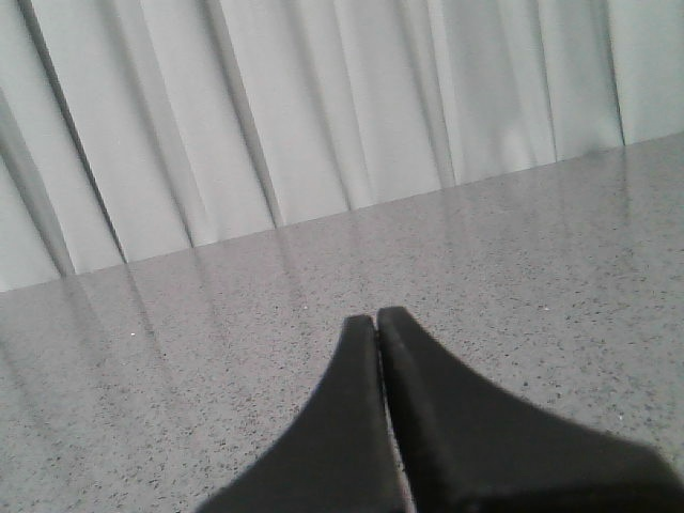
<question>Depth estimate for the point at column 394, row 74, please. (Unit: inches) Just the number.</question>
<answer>26.9</answer>
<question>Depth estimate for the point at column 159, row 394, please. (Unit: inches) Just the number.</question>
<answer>15.7</answer>
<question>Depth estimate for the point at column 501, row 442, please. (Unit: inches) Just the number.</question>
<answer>2.4</answer>
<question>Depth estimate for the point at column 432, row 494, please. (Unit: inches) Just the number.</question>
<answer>2.6</answer>
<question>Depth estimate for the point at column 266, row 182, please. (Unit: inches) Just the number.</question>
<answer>28.5</answer>
